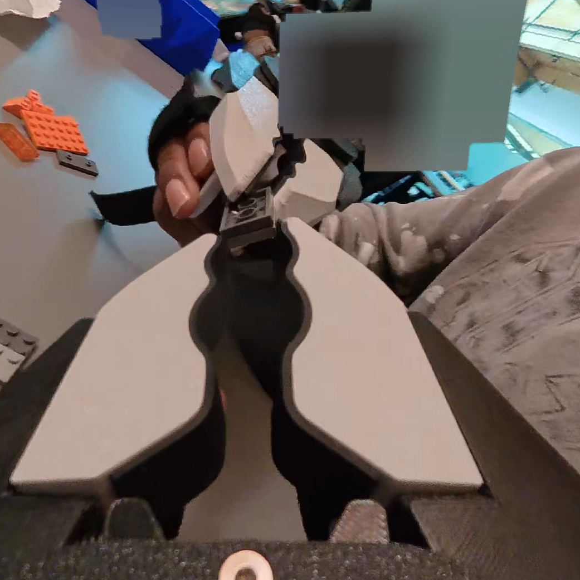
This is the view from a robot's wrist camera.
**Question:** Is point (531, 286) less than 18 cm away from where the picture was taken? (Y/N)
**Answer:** N.

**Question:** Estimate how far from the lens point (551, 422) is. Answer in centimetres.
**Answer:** 24.4 cm, roughly.

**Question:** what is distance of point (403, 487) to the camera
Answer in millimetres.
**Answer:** Estimated at 65 mm.

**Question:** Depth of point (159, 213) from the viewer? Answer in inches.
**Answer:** About 9.4 in from the camera.

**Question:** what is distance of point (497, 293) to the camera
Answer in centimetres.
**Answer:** About 32.1 cm.

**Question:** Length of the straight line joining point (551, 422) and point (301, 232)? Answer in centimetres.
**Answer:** Estimated: 19.6 cm.

